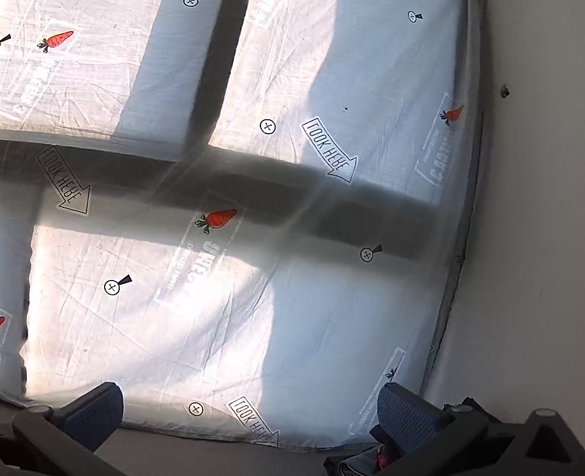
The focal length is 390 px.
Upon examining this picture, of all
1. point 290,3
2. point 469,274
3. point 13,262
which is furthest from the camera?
point 469,274

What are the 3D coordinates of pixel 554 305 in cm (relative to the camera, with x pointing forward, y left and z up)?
(55.1, -45.6, -9.5)

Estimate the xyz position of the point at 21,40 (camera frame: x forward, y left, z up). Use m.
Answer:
(0.551, 0.506, 0.419)

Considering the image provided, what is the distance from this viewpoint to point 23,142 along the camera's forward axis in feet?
1.829

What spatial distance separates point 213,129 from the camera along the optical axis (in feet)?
2.165

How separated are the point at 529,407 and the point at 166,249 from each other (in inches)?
27.40

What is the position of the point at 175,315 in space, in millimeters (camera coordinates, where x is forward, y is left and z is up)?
(656, 207, -135)

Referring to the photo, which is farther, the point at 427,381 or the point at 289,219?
the point at 427,381

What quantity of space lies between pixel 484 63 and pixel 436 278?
1.797 ft

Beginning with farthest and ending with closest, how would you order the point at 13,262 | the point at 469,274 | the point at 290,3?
the point at 469,274
the point at 290,3
the point at 13,262

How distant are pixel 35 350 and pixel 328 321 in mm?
573

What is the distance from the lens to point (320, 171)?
2.336ft

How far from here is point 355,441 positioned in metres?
0.755

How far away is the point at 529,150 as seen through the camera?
669mm

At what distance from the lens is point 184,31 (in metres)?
0.641

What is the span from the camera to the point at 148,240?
633 millimetres

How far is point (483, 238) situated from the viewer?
30.30 inches

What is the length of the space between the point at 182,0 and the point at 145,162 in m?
0.344

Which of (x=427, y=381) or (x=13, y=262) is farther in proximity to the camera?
(x=427, y=381)

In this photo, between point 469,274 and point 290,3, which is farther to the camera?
point 469,274

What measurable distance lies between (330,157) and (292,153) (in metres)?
0.074

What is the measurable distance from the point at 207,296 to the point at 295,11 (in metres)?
0.592

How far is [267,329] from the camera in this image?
716 millimetres
